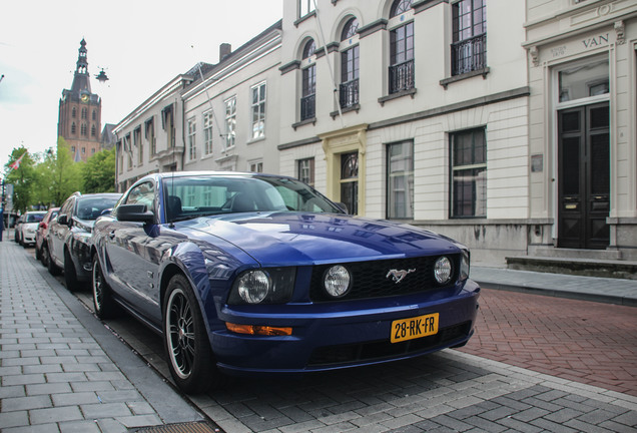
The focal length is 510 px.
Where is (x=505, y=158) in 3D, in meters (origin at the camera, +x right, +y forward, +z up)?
(4.58, 12.60, 1.41)

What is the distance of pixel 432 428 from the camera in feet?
9.03

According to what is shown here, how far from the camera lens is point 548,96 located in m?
11.8

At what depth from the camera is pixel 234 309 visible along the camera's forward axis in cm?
288

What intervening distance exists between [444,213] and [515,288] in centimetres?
531

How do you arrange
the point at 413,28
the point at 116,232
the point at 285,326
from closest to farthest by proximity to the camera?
the point at 285,326, the point at 116,232, the point at 413,28

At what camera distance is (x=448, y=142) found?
563 inches

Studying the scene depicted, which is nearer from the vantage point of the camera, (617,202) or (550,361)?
(550,361)

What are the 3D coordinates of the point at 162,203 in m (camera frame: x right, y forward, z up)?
(-1.30, 4.30, 0.10)

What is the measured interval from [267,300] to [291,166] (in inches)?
709

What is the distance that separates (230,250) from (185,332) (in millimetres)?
746

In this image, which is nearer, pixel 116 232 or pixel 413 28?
pixel 116 232

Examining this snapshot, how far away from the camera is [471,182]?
45.0ft

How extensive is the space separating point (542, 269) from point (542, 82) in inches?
170

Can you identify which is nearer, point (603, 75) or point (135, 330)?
point (135, 330)

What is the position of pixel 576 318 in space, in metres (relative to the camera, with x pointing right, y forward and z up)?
(3.19, 6.37, -1.26)

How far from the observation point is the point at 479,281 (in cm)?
968

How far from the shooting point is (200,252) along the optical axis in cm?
321

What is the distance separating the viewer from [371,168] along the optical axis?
16812mm

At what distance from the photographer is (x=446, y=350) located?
4332 mm

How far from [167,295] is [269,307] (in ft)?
3.43

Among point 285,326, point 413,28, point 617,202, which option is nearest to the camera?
point 285,326

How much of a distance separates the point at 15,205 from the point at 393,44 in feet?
210
